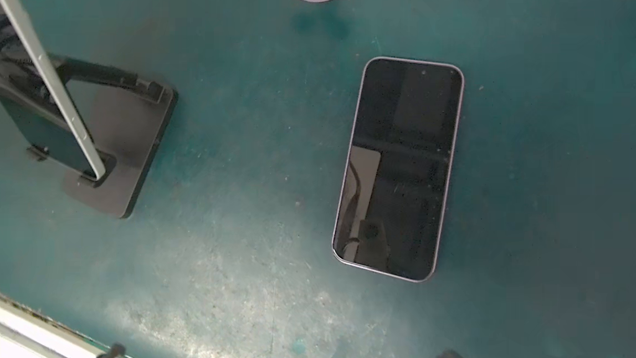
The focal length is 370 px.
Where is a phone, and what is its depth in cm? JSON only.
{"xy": [404, 134], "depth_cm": 27.3}
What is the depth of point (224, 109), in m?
0.315
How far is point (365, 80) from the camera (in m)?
0.285
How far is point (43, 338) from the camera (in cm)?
31.4
